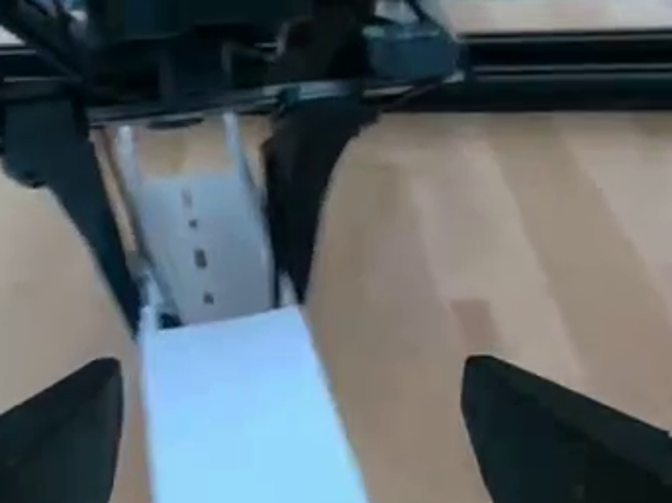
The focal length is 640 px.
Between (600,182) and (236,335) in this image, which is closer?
(236,335)

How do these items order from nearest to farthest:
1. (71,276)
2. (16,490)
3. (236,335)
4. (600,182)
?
(16,490) → (236,335) → (71,276) → (600,182)

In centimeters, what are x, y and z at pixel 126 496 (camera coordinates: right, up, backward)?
(-7.1, -8.3, -20.4)

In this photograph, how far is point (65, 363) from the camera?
9.68 inches

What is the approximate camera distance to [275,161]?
227 mm

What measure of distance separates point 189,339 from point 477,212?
0.638ft

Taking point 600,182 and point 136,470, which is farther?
point 600,182

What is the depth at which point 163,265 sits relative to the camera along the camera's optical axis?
20.9cm

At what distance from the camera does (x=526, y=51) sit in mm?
423

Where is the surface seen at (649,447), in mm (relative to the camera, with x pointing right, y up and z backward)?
(36, -23, -79)

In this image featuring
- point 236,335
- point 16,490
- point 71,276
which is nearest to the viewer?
point 16,490

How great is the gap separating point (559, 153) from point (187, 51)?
0.847 feet

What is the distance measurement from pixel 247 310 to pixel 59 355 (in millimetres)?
101

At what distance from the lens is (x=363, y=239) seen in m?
0.316

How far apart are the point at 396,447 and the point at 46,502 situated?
17.4 centimetres

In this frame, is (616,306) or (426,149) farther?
(426,149)

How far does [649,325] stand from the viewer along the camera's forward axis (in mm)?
282

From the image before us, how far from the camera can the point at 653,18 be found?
0.485 m

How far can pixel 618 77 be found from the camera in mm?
411

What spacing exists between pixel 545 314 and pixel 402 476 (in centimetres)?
10.5

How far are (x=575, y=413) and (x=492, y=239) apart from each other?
23.8 cm

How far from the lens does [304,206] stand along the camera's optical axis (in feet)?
0.723

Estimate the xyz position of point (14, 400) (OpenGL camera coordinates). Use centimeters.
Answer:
(-12.5, -5.8, -23.0)
